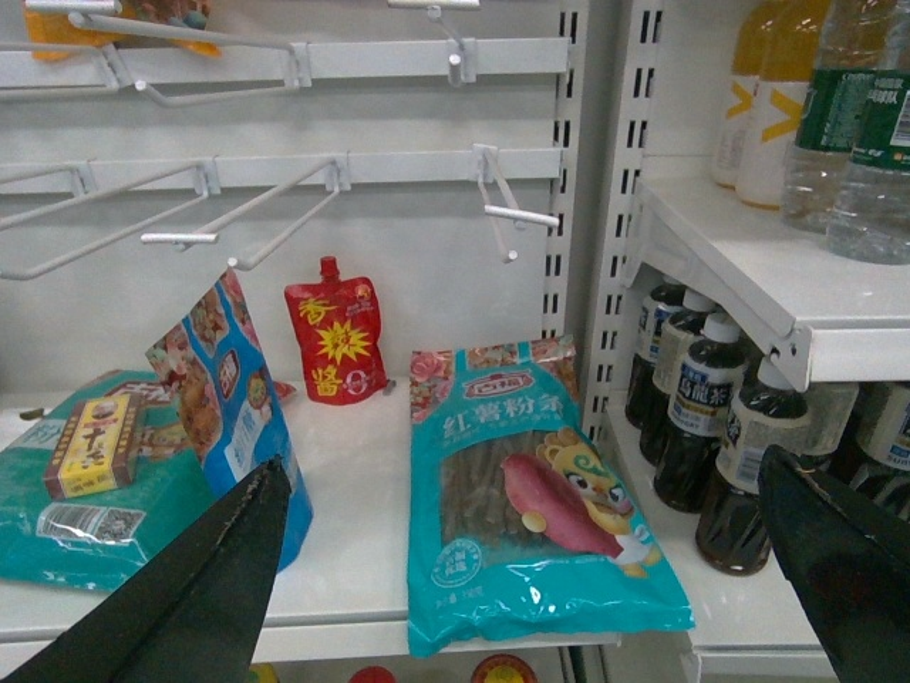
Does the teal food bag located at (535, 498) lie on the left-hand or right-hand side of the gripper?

That's right.

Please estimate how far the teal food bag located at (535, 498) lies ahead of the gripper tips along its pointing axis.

The teal food bag located at (535, 498) is 26.8cm ahead.

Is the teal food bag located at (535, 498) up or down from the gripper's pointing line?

To aim directly at the teal food bag located at (535, 498), the end effector must shift, in its own frame, down.

